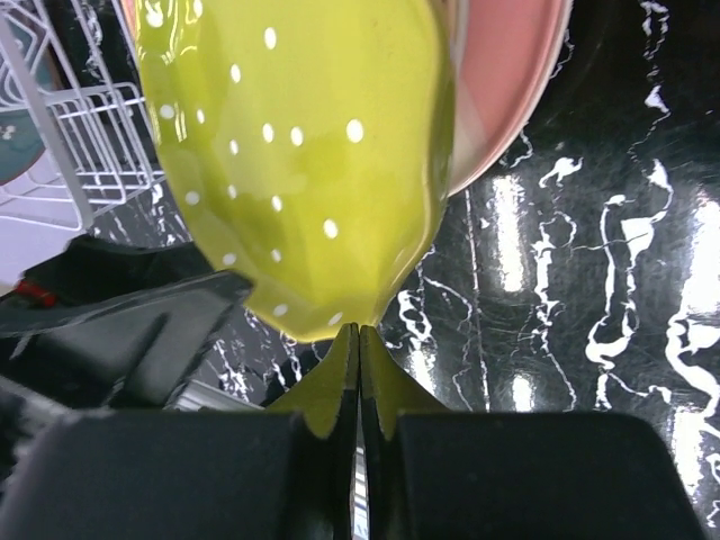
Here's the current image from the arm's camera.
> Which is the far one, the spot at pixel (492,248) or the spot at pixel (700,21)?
the spot at pixel (492,248)
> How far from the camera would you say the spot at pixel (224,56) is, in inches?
8.2 inches
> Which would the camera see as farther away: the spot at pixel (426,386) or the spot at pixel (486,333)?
the spot at pixel (486,333)
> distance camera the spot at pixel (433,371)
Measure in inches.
13.6 inches
